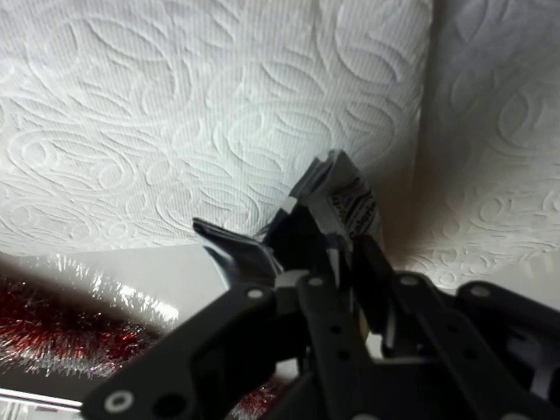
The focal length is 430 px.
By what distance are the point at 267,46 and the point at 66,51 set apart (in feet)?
0.235

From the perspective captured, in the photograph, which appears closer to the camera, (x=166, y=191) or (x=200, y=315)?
(x=200, y=315)

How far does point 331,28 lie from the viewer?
0.141 metres

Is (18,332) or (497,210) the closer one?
(497,210)

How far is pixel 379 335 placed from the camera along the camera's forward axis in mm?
137

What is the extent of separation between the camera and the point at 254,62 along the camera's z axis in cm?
15.1

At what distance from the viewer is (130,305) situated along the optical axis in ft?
1.359

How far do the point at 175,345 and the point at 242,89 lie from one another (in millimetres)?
101

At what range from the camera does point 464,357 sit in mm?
90

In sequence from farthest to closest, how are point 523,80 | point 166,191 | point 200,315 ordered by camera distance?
point 166,191 > point 523,80 > point 200,315

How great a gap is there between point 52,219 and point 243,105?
0.530 ft

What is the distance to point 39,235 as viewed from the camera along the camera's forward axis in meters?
0.277

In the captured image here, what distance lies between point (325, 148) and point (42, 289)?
0.308m

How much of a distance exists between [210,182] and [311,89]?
0.276ft

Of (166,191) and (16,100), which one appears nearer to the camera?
(16,100)

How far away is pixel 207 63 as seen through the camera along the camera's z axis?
0.501ft

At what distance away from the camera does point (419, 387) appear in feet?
0.293

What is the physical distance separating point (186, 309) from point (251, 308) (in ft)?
1.082

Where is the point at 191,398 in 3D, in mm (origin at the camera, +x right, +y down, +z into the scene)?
(-18, 37, 84)

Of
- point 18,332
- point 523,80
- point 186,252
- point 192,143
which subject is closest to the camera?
point 523,80

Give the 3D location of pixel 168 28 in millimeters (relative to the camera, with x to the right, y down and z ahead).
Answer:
(-37, -60, 142)

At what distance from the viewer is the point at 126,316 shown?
0.445 m

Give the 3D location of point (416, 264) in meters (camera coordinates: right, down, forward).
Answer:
(0.094, 0.038, 0.300)
